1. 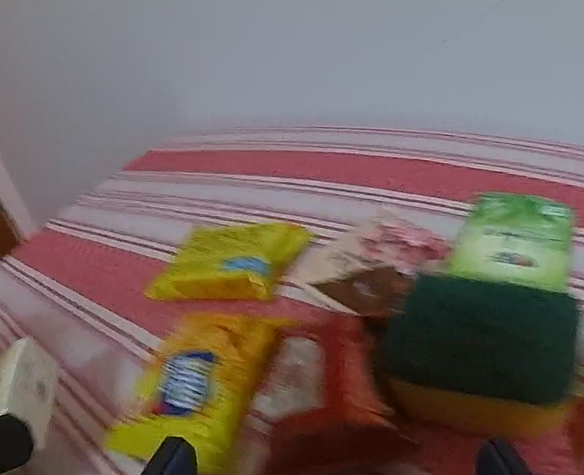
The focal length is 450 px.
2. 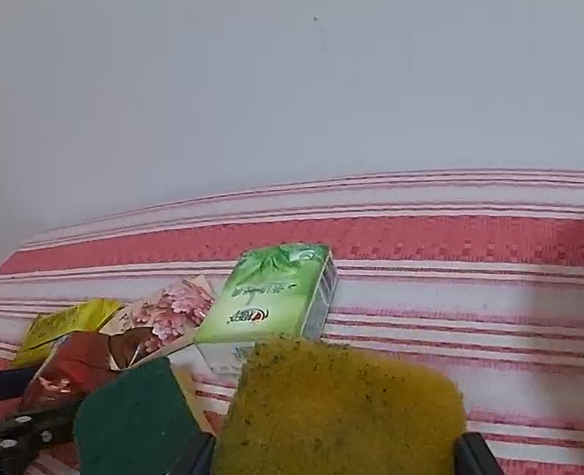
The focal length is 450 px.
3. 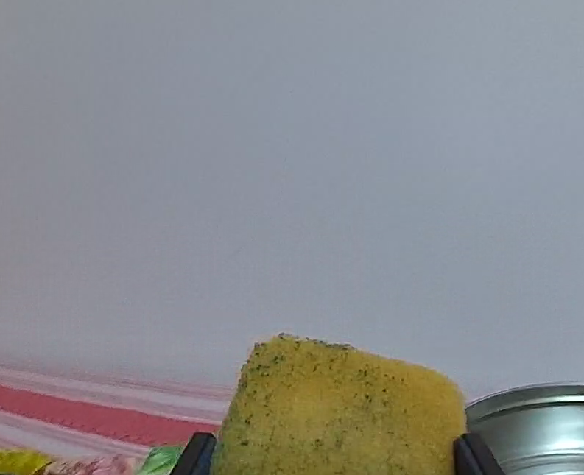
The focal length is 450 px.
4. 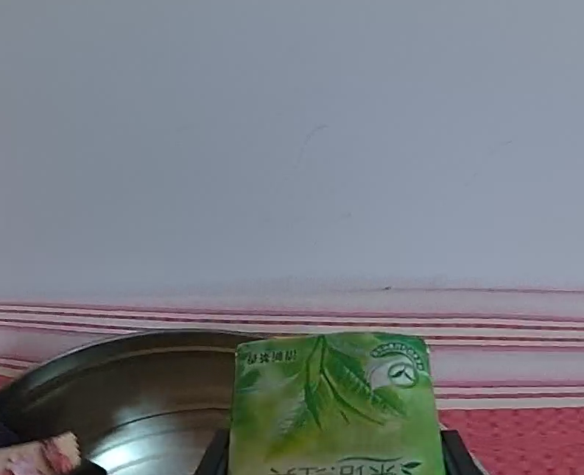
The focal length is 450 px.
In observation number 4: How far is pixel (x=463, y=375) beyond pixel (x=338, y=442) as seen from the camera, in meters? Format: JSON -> {"result_m": 0.125}
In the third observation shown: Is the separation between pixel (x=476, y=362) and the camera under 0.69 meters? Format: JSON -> {"result": true}
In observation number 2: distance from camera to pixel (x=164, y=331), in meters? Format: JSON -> {"result_m": 0.262}
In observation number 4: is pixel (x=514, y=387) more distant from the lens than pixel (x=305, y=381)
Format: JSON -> {"result": true}
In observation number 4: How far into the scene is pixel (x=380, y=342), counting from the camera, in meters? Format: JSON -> {"result_m": 0.111}
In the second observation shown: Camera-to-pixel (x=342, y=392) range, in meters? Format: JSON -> {"result_m": 0.106}
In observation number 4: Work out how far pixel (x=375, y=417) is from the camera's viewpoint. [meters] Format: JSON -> {"result_m": 0.091}
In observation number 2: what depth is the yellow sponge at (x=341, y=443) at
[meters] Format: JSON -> {"result_m": 0.098}
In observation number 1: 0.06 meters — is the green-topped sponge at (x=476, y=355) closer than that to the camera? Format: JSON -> {"result": false}
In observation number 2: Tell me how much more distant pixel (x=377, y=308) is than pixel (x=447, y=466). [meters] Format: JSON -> {"result_m": 0.148}
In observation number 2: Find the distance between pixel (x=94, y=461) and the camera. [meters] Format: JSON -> {"result_m": 0.164}
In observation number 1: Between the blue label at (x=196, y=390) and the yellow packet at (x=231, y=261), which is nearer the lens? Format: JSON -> {"result": "blue label"}
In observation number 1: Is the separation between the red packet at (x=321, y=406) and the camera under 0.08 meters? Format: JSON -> {"result": false}
